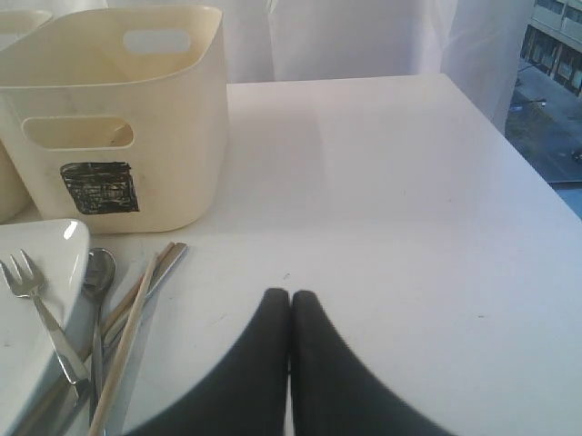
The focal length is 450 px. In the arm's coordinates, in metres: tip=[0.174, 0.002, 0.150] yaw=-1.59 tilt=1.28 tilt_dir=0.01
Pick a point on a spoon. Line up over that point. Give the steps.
Spoon: at (95, 273)
Where the gripper would land: below the image
Gap right in the image ≈ -0.159 m
Gap up in the image ≈ 0.168 m
Image right, in the arm's axes = (cos(yaw), sin(yaw)) = (cos(-1.59), sin(-1.59)) = (-0.019, -1.000)
Image up, in the arm's axes = (-sin(yaw), cos(yaw)) = (1.000, -0.019)
Move = gap right * image right + gap up * image up = -0.159 * (-0.019, -1.000) + 0.168 * (1.000, -0.019) = (0.171, 0.156) m
Target = tip + move = (0.174, 0.002) + (0.171, 0.156) = (0.345, 0.158) m
Length of the move = sqrt(0.171^2 + 0.156^2) = 0.231 m
Lined up before moving (within 0.02 m)? 0.231 >= 0.02, so no
